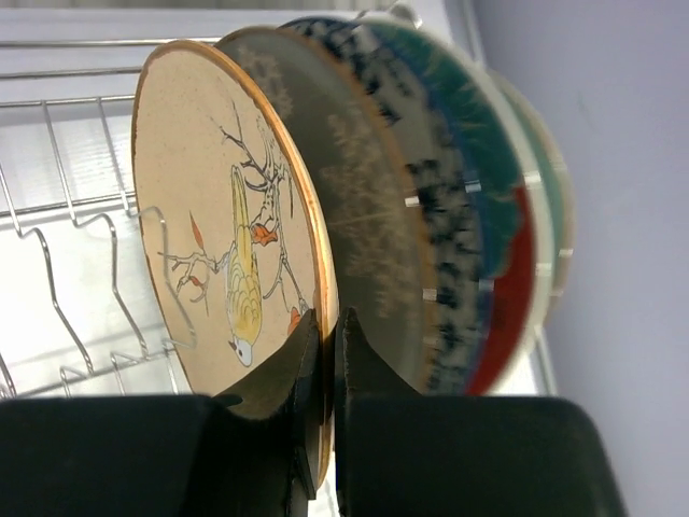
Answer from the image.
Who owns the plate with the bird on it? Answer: The photo can't tell me that.
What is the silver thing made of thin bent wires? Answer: A wire dish rack.
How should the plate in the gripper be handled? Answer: Gently, by its rim, without knocking the others.
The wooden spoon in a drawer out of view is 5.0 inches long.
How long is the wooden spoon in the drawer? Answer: The wooden spoon is 5.0 inches long.
For this photo, is the spot at x=361, y=215 or the spot at pixel x=601, y=148 closer to the camera? Answer in a sentence. Answer: Of the spot at x=361, y=215 and the spot at pixel x=601, y=148, nearest the camera position is the spot at x=361, y=215.
